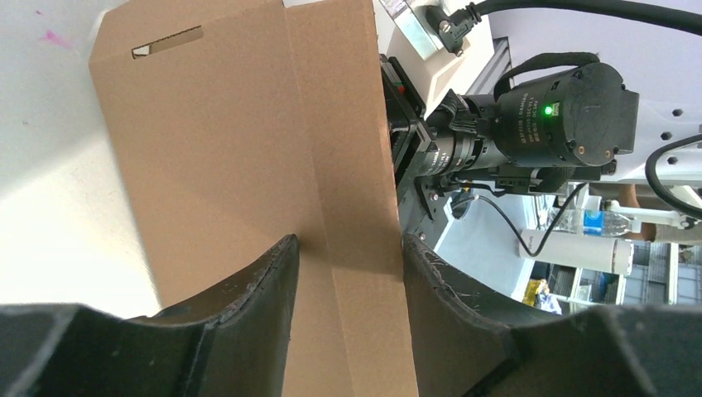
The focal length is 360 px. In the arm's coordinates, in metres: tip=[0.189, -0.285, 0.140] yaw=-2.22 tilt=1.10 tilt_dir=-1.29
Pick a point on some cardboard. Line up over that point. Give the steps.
Cardboard: at (242, 102)
Where the gripper would land: (349, 242)
Error right in the picture ≈ -0.031 m
Error up in the picture ≈ 0.057 m
Picture right, in the arm's axes = (cos(yaw), sin(yaw)) = (cos(-2.22), sin(-2.22)) = (-0.605, -0.797)
Picture up, in the arm's axes = (-sin(yaw), cos(yaw)) = (0.797, -0.605)
Move = error right × picture right + error up × picture up = -0.031 × (-0.605, -0.797) + 0.057 × (0.797, -0.605) = (0.064, -0.010) m
New position = tip + move = (0.189, -0.285) + (0.064, -0.010) = (0.253, -0.295) m
Length of the move = √(0.064² + (-0.010)²) = 0.065 m
Lined up to begin with (within 0.02 m)? 0.065 ≥ 0.02, so no
